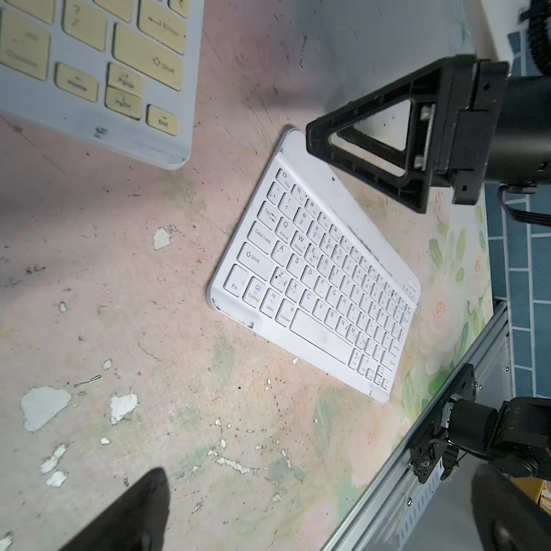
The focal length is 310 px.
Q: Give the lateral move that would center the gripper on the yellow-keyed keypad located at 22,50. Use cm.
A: Left: 10.7 cm.
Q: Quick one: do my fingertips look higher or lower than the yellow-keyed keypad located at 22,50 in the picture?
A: Lower.
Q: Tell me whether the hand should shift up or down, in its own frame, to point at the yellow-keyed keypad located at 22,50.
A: Up.
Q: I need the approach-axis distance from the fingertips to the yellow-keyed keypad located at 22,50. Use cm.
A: Roughly 7.4 cm.
